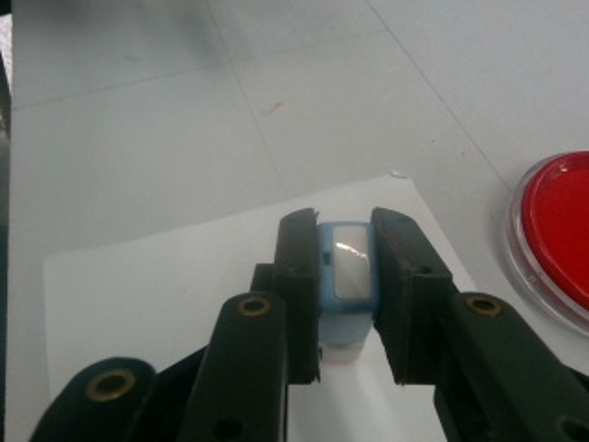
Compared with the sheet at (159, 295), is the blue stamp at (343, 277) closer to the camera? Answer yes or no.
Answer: Yes
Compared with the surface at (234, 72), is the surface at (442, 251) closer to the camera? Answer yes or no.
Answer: Yes
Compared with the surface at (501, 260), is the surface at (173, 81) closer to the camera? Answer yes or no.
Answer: No
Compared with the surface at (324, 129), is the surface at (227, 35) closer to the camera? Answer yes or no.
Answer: No
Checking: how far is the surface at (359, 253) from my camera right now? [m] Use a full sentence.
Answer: The camera is separated from the surface at (359, 253) by 0.090 metres.
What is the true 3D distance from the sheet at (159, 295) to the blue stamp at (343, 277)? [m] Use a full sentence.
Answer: The distance separating the sheet at (159, 295) and the blue stamp at (343, 277) is roughly 0.083 metres.
